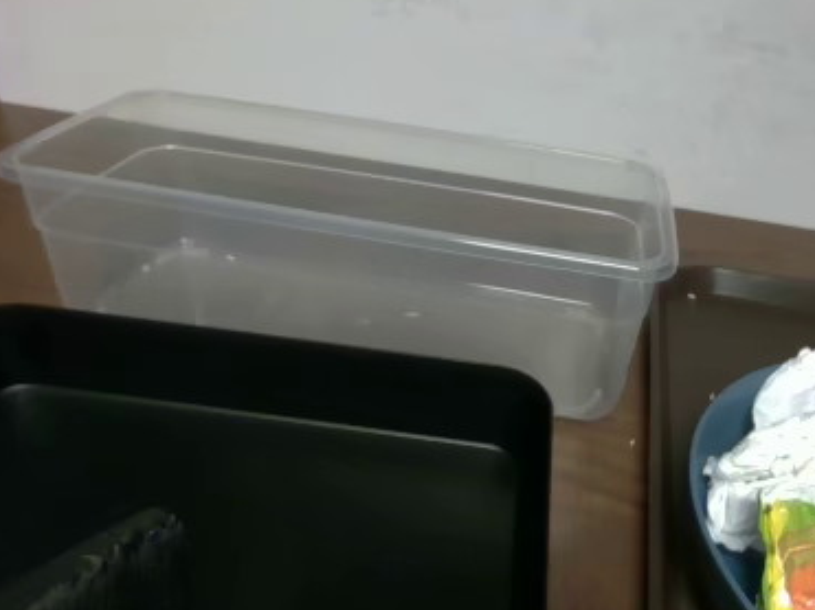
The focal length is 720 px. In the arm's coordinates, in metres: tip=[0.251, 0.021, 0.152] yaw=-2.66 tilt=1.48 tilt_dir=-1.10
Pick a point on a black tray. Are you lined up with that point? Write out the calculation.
Black tray: pixel (343, 464)
Spot straight below the gripper: below the picture
Error right in the picture: about -0.056 m
Error up in the picture: about 0.171 m
Picture right, in the arm's axes = (cos(yaw), sin(yaw)) = (cos(-2.66), sin(-2.66)) = (-0.886, -0.463)
Picture up, in the arm's axes = (-sin(yaw), cos(yaw)) = (0.463, -0.886)
Move = error right * picture right + error up * picture up = -0.056 * (-0.886, -0.463) + 0.171 * (0.463, -0.886) = (0.129, -0.126) m
New position = tip + move = (0.251, 0.021) + (0.129, -0.126) = (0.380, -0.105) m
Distance to move = sqrt(0.129^2 + (-0.126)^2) = 0.180 m
Lined up (within 0.02 m)? 0.180 >= 0.02, so no
